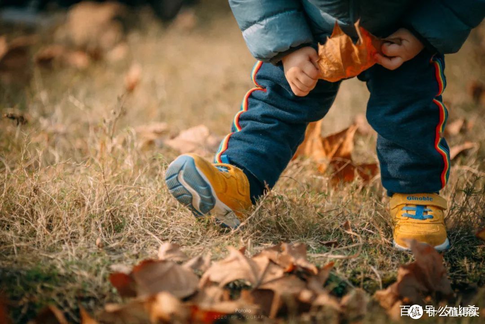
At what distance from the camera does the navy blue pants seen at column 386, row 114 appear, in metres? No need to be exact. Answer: ~0.88 m
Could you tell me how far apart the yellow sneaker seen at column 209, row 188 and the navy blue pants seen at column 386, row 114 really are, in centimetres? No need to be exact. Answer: ~25 cm
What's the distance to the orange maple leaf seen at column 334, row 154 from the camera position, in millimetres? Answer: ~1083 mm
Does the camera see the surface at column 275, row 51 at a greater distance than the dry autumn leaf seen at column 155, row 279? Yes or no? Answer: Yes
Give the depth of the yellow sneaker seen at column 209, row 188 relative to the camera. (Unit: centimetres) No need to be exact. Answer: ~84 cm
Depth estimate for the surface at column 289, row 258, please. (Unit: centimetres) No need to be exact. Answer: ~76 cm
